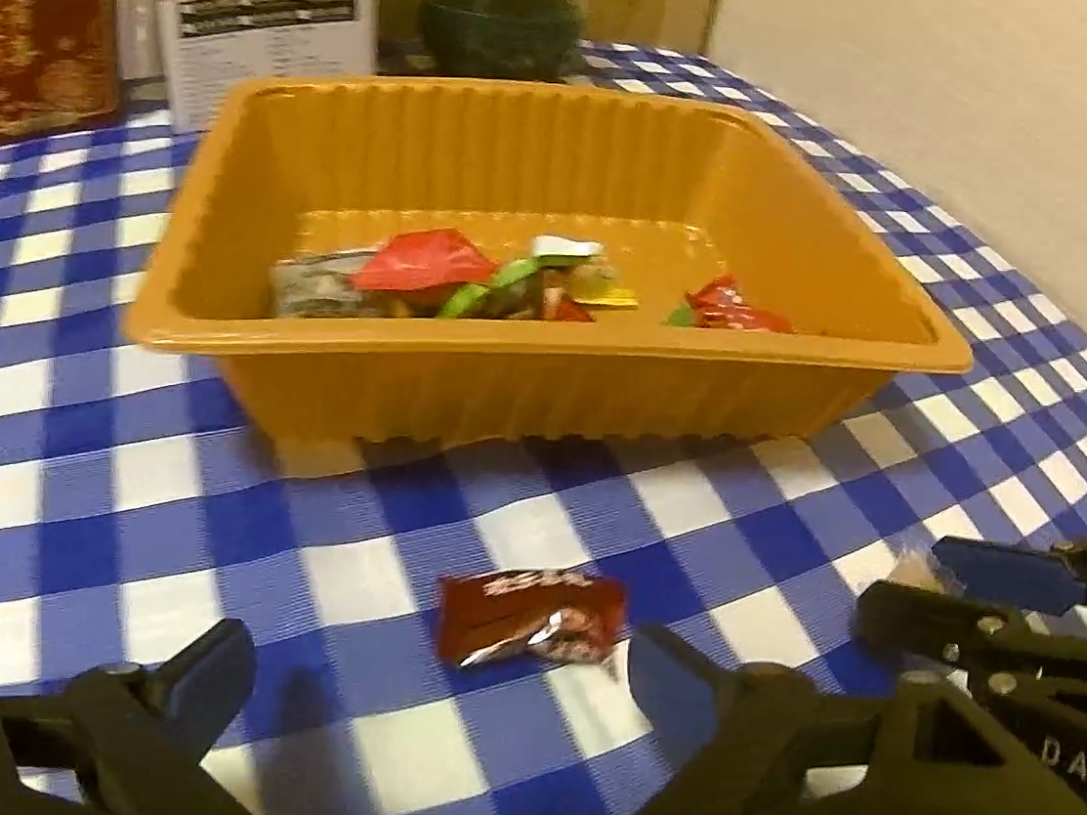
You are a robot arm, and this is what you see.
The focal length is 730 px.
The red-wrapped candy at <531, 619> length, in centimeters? 5.5 centimeters
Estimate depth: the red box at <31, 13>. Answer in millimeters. 345 millimeters
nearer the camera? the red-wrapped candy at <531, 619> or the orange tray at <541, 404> the red-wrapped candy
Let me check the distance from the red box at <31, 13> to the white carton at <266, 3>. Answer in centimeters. 15.6 centimeters
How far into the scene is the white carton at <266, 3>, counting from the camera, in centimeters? 37.5 centimeters
